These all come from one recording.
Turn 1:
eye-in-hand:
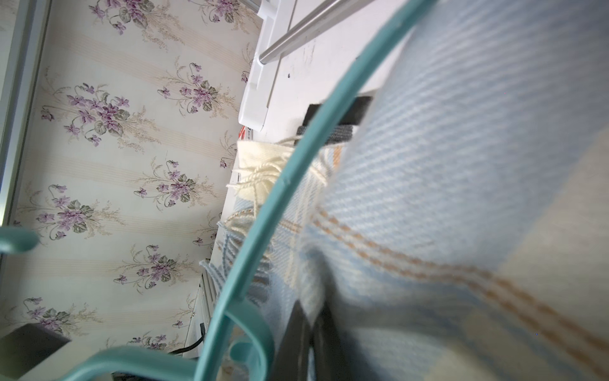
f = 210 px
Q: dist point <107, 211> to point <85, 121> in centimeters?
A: 18.9
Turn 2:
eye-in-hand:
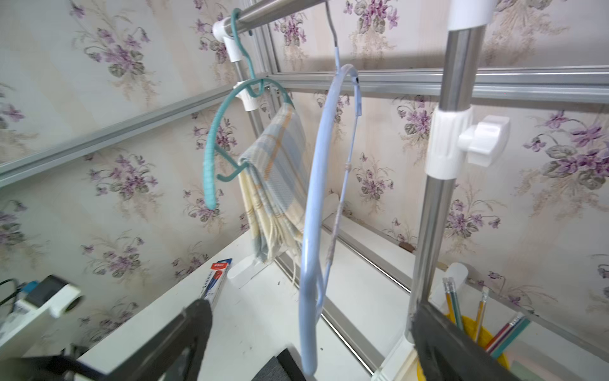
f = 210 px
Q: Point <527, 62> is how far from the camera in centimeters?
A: 28.5
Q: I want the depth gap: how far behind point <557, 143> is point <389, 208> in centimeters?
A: 27.9
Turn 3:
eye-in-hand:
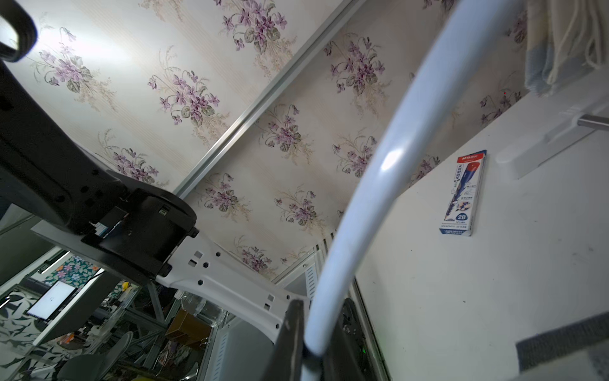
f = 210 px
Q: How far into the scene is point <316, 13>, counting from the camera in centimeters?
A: 43.1
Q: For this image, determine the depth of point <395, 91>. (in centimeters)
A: 50.5
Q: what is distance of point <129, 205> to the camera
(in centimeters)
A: 25.6
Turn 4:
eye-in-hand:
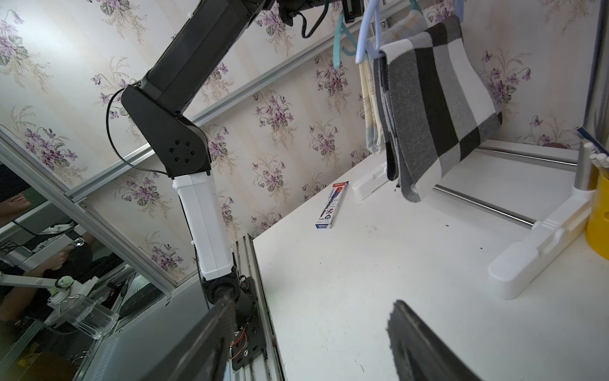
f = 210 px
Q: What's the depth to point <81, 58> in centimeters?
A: 50.2
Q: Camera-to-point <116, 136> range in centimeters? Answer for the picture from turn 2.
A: 43.9
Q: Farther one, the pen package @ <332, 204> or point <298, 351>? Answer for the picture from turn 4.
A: pen package @ <332, 204>
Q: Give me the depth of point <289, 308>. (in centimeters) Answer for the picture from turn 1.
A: 17.6
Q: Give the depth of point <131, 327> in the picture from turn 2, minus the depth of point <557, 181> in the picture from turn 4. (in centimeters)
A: 12.2
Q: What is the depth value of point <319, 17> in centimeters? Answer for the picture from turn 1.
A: 23.3
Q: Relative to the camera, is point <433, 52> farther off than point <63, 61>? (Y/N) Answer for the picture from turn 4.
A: N
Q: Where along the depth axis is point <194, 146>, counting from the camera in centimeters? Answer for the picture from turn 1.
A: 55.7
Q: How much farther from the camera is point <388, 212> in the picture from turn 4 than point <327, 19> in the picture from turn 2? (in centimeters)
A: 7.7
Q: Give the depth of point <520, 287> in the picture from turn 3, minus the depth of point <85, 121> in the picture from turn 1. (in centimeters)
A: -16.6
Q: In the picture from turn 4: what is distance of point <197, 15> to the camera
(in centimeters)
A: 28.1
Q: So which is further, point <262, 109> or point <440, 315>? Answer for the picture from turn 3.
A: point <262, 109>
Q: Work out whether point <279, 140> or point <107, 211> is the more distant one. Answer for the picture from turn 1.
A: point <107, 211>
